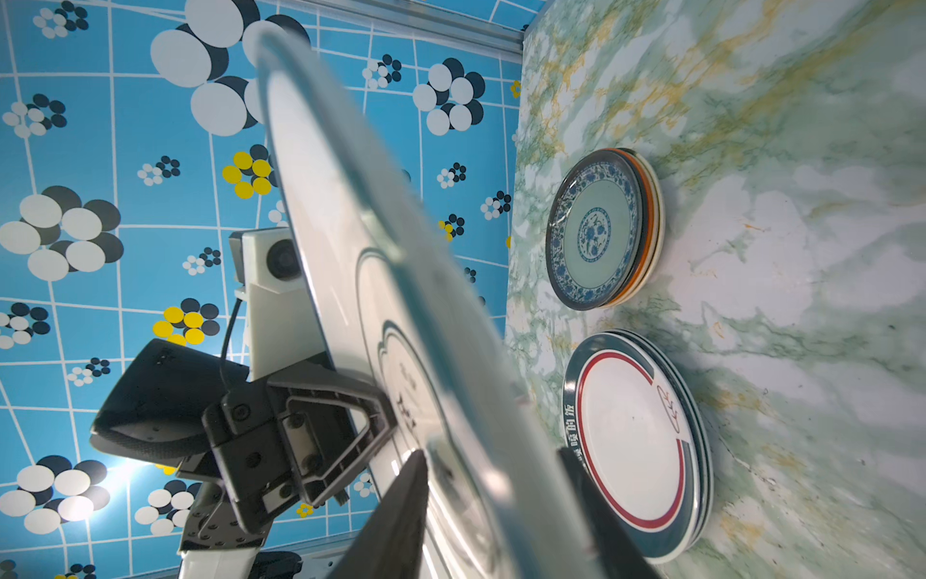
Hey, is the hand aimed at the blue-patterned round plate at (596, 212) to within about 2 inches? no
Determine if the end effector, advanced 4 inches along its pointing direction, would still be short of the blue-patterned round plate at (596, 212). yes
